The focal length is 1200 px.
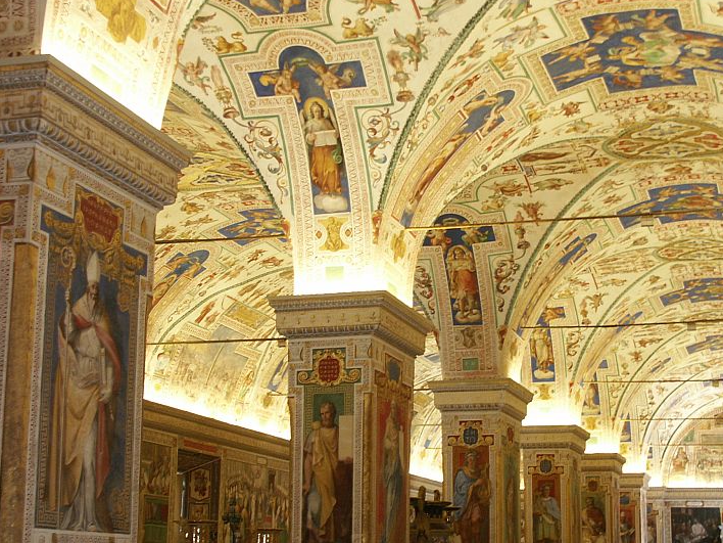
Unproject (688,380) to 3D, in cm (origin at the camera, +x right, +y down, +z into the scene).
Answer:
(1011, 337, 3672)

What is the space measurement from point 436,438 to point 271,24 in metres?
30.8

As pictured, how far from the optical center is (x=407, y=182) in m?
15.6

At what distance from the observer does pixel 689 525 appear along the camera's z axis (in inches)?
1781

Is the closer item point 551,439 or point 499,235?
point 499,235

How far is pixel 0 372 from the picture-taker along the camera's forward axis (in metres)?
8.04

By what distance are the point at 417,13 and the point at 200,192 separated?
29.1 ft

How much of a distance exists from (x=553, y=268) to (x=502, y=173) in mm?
3657

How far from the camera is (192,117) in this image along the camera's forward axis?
17.3m

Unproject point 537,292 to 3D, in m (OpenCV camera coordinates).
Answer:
(3.29, 0.40, 22.31)

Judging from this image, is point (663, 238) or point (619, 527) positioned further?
point (619, 527)

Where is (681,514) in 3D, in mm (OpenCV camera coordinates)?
(12283, 9323, 45497)

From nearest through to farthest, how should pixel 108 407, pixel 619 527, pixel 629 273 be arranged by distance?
1. pixel 108 407
2. pixel 629 273
3. pixel 619 527

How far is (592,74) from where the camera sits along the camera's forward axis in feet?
52.8

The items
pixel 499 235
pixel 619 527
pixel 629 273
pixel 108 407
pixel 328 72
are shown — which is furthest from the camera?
pixel 619 527

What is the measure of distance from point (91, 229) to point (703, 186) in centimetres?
1476

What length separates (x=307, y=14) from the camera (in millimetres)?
13586

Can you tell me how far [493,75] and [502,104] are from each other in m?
0.84

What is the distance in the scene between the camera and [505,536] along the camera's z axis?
2091 cm

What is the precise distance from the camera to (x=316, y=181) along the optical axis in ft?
50.2

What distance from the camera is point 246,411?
1177 inches

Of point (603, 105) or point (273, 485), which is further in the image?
point (273, 485)

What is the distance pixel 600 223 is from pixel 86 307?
1491 centimetres
